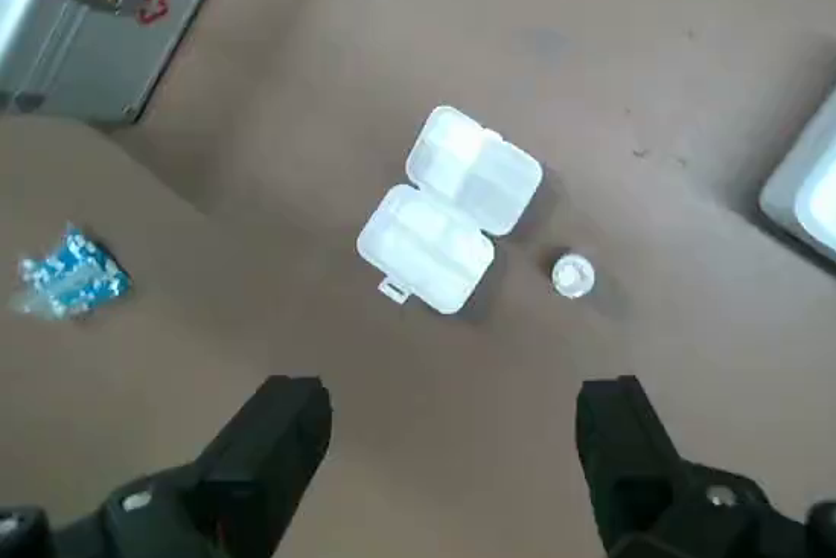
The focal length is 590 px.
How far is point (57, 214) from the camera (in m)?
0.610
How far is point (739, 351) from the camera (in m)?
0.480
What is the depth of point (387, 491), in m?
0.549
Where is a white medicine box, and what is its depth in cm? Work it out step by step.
Location: (475, 182)
Endpoints: (394, 300), (494, 133)
Apparent size = sqrt((494 - 394)^2 + (300 - 133)^2) = 195 px
True size: about 16.4 cm
Distance = focal length * true size / apparent size = 590 * 16.4 / 195 = 49.6 cm
